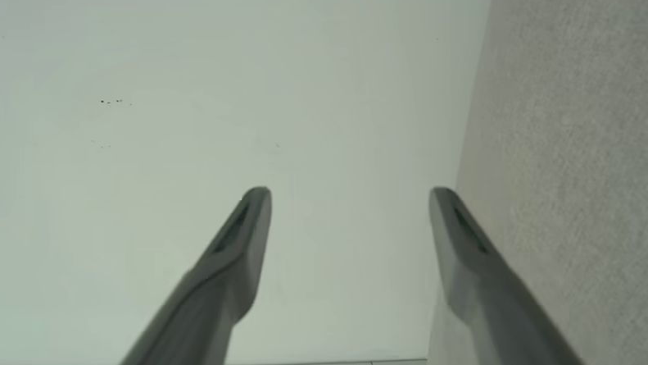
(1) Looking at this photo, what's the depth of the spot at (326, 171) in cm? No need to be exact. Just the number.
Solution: 70
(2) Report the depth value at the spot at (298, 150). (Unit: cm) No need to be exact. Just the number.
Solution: 68
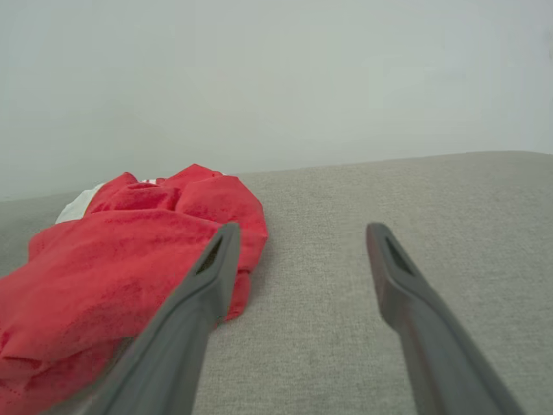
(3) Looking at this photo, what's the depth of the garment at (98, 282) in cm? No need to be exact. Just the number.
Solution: 18
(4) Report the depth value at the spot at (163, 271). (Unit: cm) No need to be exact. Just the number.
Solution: 19
